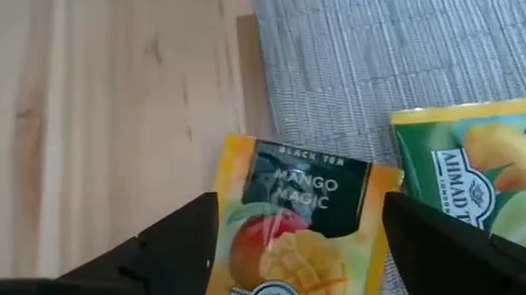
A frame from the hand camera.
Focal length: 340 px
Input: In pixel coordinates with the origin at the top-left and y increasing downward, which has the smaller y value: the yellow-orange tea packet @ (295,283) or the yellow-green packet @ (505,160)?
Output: The yellow-green packet.
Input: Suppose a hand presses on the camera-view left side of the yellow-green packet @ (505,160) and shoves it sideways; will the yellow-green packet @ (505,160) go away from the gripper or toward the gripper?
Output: Away from the gripper.
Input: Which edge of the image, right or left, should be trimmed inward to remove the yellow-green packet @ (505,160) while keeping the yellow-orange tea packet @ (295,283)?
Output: Right.
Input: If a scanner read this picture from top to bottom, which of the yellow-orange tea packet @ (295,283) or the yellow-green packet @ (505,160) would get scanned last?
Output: The yellow-orange tea packet.
